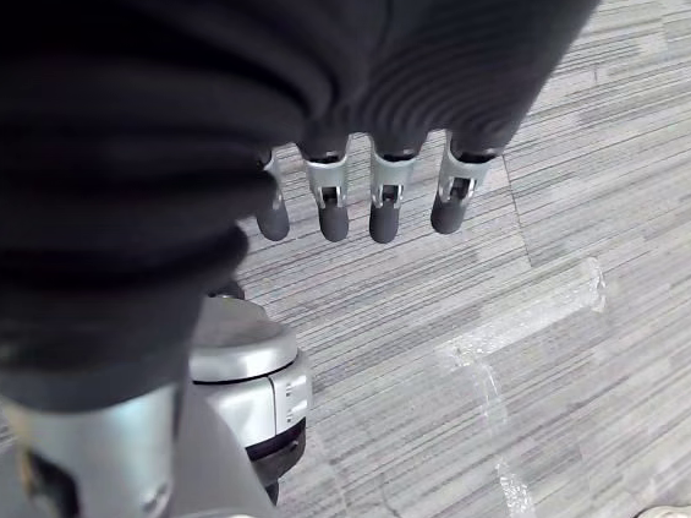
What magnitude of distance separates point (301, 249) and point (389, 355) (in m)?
0.22

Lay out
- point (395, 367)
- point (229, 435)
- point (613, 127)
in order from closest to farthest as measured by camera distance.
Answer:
1. point (229, 435)
2. point (395, 367)
3. point (613, 127)

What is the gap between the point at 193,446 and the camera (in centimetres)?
15.5

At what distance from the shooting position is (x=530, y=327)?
0.69 meters

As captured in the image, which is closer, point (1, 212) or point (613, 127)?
point (1, 212)

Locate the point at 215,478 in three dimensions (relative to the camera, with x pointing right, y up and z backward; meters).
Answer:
(-0.050, -0.085, -0.146)

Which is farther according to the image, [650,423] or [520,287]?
[650,423]

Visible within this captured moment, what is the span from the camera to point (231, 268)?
0.259 feet

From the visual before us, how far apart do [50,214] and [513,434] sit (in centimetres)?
77.0

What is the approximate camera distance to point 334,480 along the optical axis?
0.58 meters

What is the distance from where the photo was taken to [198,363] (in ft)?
0.76

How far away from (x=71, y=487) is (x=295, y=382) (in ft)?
0.51

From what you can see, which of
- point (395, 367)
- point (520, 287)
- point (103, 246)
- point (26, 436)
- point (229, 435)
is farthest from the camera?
point (520, 287)

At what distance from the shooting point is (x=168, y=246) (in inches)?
2.46

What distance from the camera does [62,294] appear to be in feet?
0.26

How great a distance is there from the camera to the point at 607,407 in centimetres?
74.4

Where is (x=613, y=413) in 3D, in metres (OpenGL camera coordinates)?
(0.518, -0.299, -0.749)

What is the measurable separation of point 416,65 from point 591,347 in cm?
82.3

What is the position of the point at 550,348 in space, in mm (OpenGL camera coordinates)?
(369, -161, -700)

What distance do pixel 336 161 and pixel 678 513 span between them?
3.563 feet

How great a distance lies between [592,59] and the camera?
0.72 meters

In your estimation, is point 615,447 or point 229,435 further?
point 615,447

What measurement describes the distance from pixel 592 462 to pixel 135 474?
886 mm
